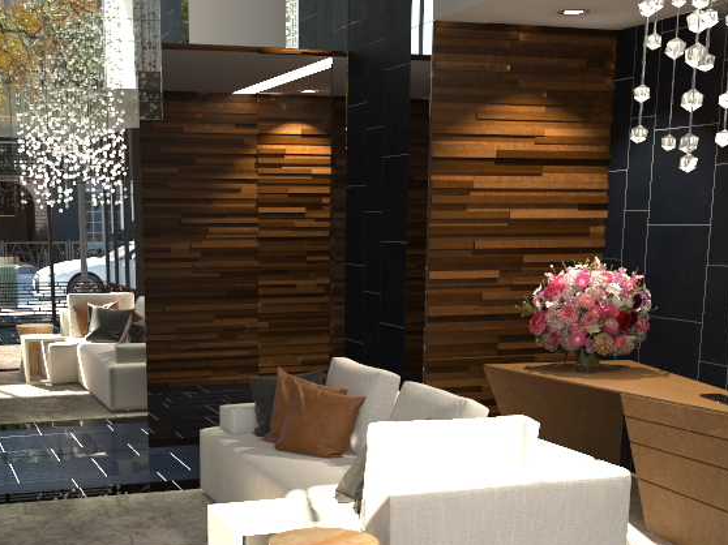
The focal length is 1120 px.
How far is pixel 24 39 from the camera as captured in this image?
6717 mm

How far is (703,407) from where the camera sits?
5.57 m

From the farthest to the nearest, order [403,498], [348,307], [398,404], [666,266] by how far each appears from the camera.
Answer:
[348,307]
[666,266]
[398,404]
[403,498]

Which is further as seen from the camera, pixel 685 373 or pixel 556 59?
pixel 556 59

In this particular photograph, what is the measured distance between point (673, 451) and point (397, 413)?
56.6 inches

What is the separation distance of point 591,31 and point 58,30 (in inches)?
131

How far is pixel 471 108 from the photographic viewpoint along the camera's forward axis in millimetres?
7351

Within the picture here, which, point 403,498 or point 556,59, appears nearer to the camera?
point 403,498

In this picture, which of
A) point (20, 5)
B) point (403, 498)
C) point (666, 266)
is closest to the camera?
point (403, 498)

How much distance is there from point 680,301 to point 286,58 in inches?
139

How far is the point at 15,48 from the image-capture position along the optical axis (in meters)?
6.70

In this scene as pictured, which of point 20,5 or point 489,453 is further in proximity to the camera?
point 20,5

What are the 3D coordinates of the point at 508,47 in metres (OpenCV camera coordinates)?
(0.88, -1.35, 7.43)

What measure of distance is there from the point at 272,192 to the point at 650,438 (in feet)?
20.3

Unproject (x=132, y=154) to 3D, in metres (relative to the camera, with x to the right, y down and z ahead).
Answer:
(-1.60, -0.80, 7.90)

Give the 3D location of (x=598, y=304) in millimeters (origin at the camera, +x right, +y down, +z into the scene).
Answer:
(1357, 203, 6753)

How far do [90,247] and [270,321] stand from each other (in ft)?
12.4

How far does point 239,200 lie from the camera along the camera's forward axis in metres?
11.2

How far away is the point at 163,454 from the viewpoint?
25.6ft

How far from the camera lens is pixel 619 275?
6.81 m

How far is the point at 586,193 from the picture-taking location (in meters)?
7.71

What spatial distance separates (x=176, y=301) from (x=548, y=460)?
6987 mm

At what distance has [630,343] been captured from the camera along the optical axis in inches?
266
